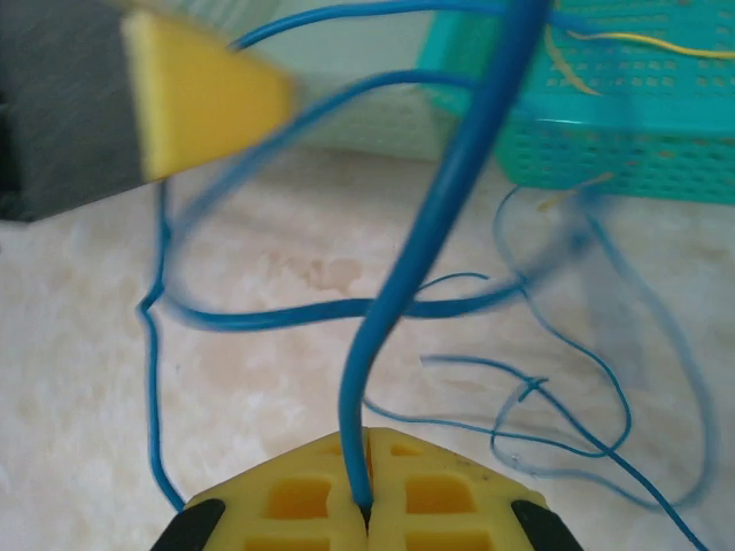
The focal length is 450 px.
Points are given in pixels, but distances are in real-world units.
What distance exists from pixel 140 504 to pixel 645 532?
0.274m

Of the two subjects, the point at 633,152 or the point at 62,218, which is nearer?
the point at 633,152

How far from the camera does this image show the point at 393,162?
0.333m

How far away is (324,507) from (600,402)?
0.654ft

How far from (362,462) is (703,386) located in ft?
0.729

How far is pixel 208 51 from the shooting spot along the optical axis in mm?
100

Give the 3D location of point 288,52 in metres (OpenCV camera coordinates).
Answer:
(-0.076, -0.218, 0.429)

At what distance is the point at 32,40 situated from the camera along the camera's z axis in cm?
9.3

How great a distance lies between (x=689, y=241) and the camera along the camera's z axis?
0.808 ft

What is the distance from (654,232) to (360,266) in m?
0.176

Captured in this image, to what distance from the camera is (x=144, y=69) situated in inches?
3.70

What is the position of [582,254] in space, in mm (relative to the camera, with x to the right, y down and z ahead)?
(125, -15, 261)

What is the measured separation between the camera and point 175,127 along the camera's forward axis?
100 millimetres

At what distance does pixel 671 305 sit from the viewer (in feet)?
0.770

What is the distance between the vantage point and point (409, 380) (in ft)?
0.850

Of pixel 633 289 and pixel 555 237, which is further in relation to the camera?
pixel 555 237
